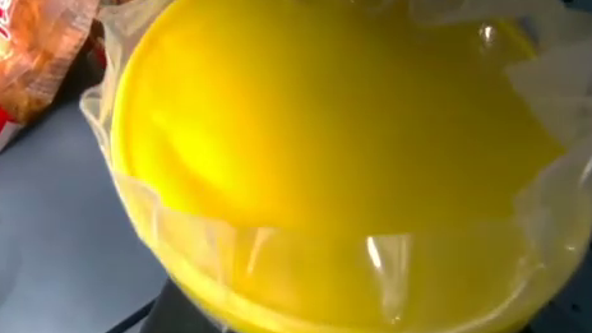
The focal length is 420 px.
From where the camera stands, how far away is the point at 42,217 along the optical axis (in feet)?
0.944

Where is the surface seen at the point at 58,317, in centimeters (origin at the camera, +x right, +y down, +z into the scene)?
(-14.6, 9.3, 24.9)

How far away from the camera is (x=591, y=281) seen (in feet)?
0.724

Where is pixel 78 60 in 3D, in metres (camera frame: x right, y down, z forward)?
(-0.175, -0.085, 0.335)

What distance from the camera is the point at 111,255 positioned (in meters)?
0.272

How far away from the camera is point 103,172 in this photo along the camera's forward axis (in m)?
0.308

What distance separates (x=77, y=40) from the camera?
0.297 meters

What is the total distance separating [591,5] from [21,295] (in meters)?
0.328

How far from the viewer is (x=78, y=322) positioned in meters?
0.248

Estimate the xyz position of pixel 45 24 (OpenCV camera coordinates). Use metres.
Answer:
(-0.168, -0.094, 0.278)

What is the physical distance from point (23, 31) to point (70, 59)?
0.037 meters

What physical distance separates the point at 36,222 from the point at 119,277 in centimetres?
7.8

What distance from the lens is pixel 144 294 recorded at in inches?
10.14

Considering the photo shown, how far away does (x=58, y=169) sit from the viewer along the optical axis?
310 mm

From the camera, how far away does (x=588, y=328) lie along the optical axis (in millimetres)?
236
